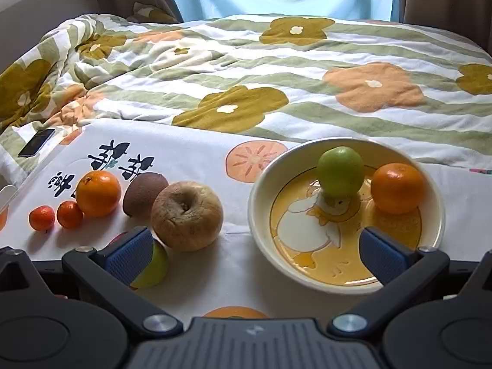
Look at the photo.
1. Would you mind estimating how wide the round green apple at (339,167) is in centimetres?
Approximately 5.1 centimetres.
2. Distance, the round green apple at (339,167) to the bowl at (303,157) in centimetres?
Approximately 6.2 centimetres.
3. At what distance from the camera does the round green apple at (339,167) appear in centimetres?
Approximately 32.0 centimetres.
